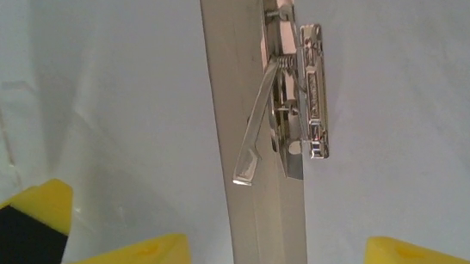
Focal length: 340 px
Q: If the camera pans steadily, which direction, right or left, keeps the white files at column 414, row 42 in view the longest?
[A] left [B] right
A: [B]
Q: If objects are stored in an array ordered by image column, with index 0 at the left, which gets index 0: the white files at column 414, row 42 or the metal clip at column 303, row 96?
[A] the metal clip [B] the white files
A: [A]
